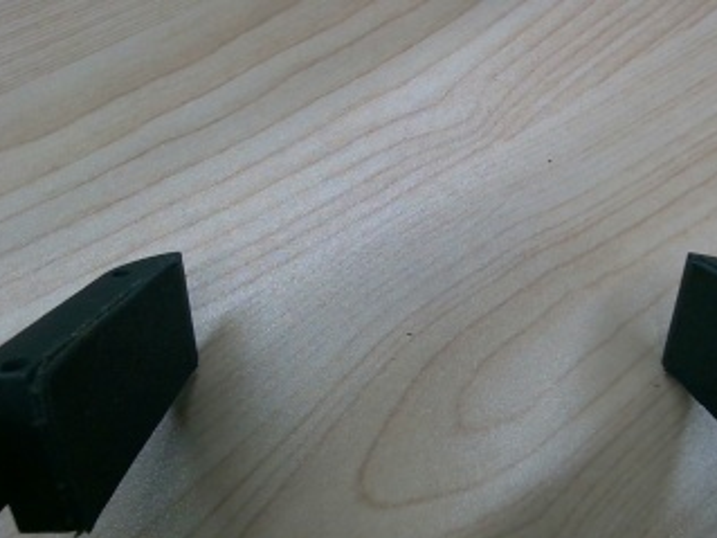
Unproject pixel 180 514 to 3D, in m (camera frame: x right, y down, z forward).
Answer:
(-0.041, 0.056, 0.114)

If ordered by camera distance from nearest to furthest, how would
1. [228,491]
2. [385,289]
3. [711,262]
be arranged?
1. [711,262]
2. [228,491]
3. [385,289]

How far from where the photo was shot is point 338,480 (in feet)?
0.377

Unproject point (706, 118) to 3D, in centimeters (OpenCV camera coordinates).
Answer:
(11.7, -5.1, 15.6)

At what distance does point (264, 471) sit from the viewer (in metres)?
0.117

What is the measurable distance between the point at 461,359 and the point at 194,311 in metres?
0.073

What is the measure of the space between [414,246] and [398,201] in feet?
0.053

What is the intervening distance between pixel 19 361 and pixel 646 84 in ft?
0.624

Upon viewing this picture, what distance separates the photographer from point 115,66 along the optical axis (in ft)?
0.587

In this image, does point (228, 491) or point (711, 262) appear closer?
point (711, 262)

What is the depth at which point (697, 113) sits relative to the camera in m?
0.157

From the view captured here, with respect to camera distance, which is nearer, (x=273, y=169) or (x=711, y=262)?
(x=711, y=262)

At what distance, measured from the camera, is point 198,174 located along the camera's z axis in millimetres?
156

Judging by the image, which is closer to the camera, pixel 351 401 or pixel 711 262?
pixel 711 262

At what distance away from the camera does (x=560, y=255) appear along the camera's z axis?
0.450 feet

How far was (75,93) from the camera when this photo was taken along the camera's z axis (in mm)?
174

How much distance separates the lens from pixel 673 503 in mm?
108

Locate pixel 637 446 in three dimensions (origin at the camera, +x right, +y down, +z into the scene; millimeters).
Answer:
(68, 43, 114)

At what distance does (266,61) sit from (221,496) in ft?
0.462

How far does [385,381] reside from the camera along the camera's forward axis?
0.124 meters

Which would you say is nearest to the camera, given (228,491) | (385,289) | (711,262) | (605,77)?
(711,262)

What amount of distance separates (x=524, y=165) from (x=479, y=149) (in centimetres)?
1.5

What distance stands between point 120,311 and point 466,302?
0.087 m
